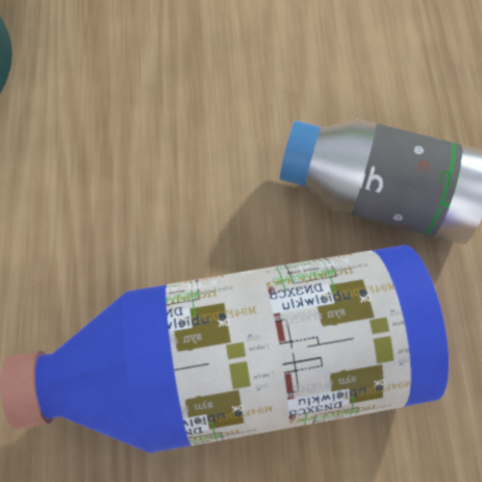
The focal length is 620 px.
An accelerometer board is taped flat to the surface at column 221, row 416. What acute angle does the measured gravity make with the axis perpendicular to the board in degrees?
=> 53
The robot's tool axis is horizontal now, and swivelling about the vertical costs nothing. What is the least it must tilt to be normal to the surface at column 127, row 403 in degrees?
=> 49
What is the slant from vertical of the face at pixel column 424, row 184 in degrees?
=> 61
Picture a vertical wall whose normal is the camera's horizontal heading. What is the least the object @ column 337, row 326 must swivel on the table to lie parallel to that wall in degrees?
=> 10
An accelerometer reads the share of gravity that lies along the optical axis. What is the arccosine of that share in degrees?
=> 21
